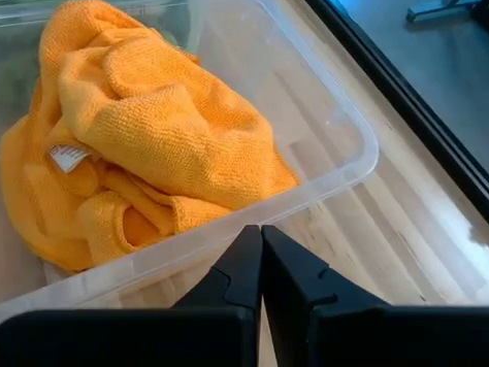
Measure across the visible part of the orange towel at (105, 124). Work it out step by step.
Real size ≈ 16.8 cm
Opposite edges: (1, 167), (218, 79)
Size in the image = √((218 − 1)² + (167 − 79)²) = 234 px
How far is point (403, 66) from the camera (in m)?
2.007
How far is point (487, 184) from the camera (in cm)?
40.9
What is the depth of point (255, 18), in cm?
26.9
